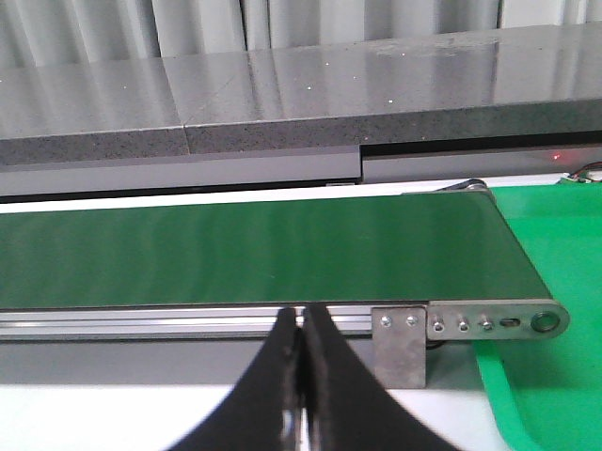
For my lab report, what is the width of the metal bracket at (398, 326)? Roughly is fine. Answer in a sentence. -> The width of the metal bracket at (398, 326) is 3 cm.
How far is the metal bracket at (398, 326) from the green tray at (542, 384)? Roughly is fine. Answer in a sentence. -> As the crow flies, the metal bracket at (398, 326) to the green tray at (542, 384) is 11 cm.
Find the depth of the green tray at (542, 384). Roughly is fine. Answer in a sentence. -> From the look of it, the green tray at (542, 384) is 31 cm from the camera.
